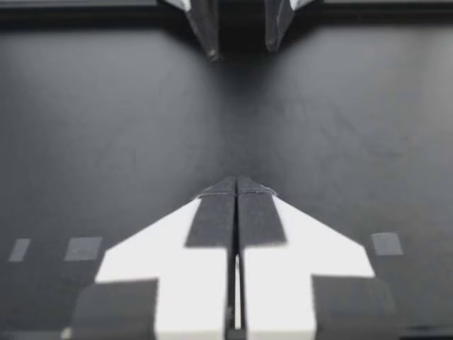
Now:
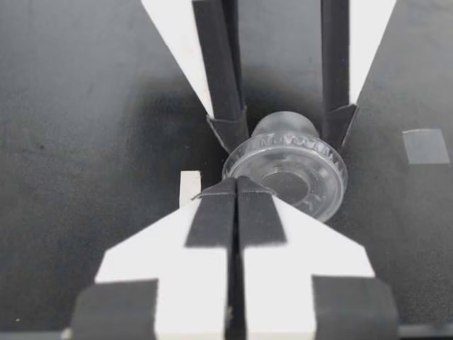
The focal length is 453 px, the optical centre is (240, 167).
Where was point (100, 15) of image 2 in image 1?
[178, 164]
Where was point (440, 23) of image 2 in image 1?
[396, 165]
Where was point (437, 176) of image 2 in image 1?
[395, 263]
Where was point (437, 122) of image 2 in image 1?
[395, 229]
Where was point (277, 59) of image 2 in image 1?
[291, 190]
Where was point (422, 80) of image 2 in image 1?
[384, 202]
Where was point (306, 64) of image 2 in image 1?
[310, 193]
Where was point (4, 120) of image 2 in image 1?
[123, 230]
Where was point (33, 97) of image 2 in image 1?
[140, 216]
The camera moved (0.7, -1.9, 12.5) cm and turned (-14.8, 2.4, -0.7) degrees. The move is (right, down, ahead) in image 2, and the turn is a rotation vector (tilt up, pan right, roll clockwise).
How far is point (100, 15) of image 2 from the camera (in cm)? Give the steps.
Same point in image 1: (178, 164)
Lens distortion: small
Without the rotation = (178, 164) rotated by (14.8, -2.4, 0.7) degrees = (157, 43)
Shift in x = 157 - 100 = 57 px
Pixels from centre = 157 - 240 = -83 px
Depth = (focal length * move right - pixels from centre * move ahead) / shift = (453 * 0.7 - (-83) * 12.5) / 57 = (317.1 - (-1037.5)) / 57 = 1354.6 / 57 = 23.8 cm
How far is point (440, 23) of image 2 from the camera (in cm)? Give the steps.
Same point in image 1: (396, 165)
Lens distortion: small
Without the rotation = (396, 165) rotated by (14.8, -2.4, 0.7) degrees = (381, 48)
Shift in x = 381 - 440 = -59 px
Pixels from centre = 381 - 240 = 141 px
Depth = (focal length * move right - pixels from centre * move ahead) / shift = (453 * 0.7 - 141 * 12.5) / (-59) = (317.1 - 1762.5) / (-59) = -1445.4 / (-59) = 24.5 cm
